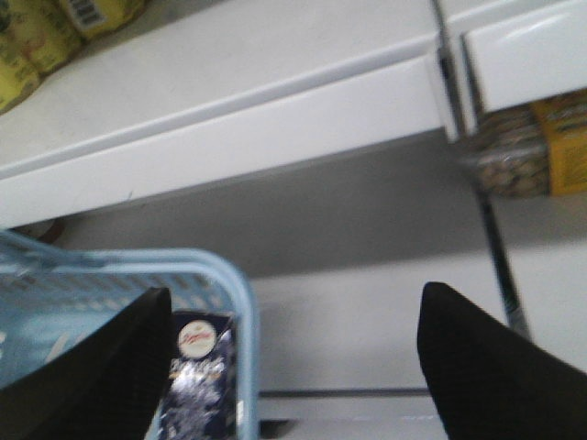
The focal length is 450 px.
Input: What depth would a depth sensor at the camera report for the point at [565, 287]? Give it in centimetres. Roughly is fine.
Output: Around 39 cm.
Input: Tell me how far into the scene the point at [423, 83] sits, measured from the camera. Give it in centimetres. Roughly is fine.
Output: I'd say 17 cm.
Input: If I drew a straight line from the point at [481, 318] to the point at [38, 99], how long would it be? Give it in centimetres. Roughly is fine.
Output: 32 cm
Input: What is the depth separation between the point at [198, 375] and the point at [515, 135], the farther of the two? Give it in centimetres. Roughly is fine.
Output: by 13 cm
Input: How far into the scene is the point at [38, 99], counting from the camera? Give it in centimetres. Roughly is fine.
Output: Approximately 32 cm.
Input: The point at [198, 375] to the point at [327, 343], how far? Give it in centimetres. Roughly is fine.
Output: Best guess: 18 cm.
